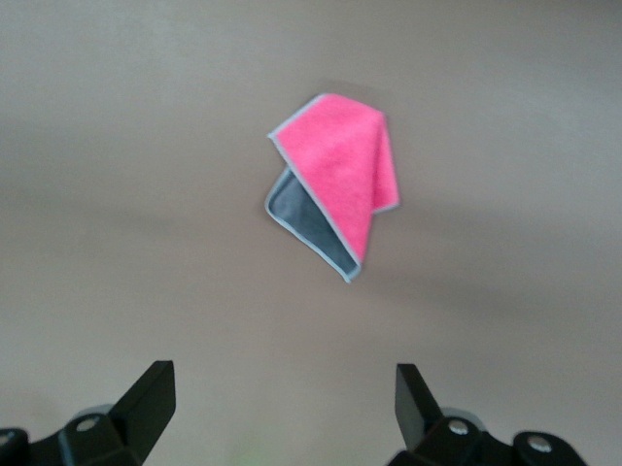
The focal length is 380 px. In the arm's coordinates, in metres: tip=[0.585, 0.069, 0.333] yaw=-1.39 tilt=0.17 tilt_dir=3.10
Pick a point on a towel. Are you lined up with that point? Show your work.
Towel: at (337, 180)
Going straight down, the gripper lands at: (311, 210)
Offset right in the image ≈ 0.033 m
Offset up in the image ≈ 0.039 m
Image right, in the arm's axes = (cos(yaw), sin(yaw)) = (cos(-1.39), sin(-1.39)) = (0.180, -0.984)
Image up, in the arm's axes = (-sin(yaw), cos(yaw)) = (0.984, 0.180)
Move = offset right × image right + offset up × image up = 0.033 × (0.180, -0.984) + 0.039 × (0.984, 0.180) = (0.044, -0.025) m
New position = tip + move = (0.585, 0.069) + (0.044, -0.025) = (0.629, 0.044) m
Length of the move = √(0.044² + (-0.025)²) = 0.051 m
Lined up (within 0.02 m)? 0.051 ≥ 0.02, so no
